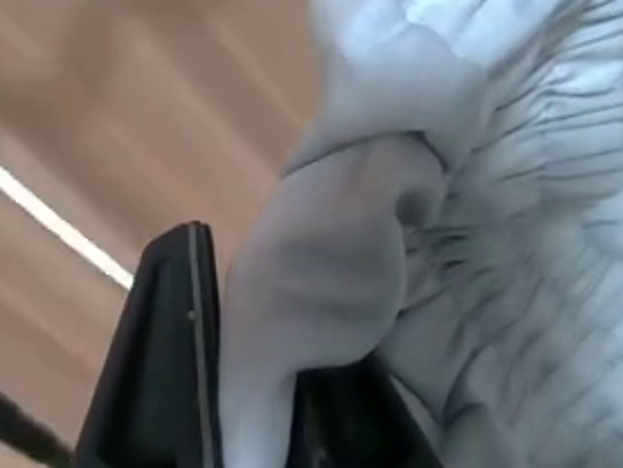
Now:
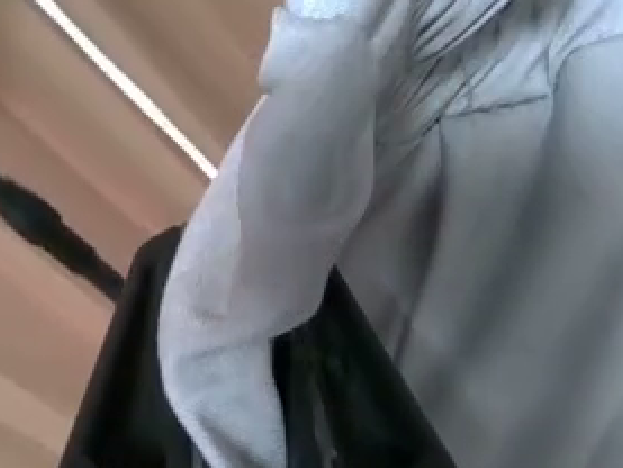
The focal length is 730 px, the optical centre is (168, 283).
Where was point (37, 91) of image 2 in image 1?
out of view
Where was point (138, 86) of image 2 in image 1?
[85, 243]
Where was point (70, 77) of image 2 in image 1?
[17, 240]
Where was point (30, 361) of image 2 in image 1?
out of view
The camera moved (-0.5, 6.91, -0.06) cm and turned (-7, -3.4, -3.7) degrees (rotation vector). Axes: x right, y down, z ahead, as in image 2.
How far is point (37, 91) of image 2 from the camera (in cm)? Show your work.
Same point in image 1: out of view, so can't triangulate
Depth ~ 76.5 cm
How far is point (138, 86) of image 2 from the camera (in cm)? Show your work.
Same point in image 1: (85, 243)
Lens distortion: small
Without the rotation = (85, 243) rotated by (7, 3.4, 3.7) degrees = (133, 149)
Shift in y = 149 - 86 = 63 px
Pixels from centre = 149 - 283 = -134 px
Depth = (focal length * move down - pixels from centre * move ahead) / shift = (730 * 6.91 - (-134) * (-0.06)) / 63 = (5044.3 - 8.04) / 63 = 5036.26 / 63 = 79.9 cm
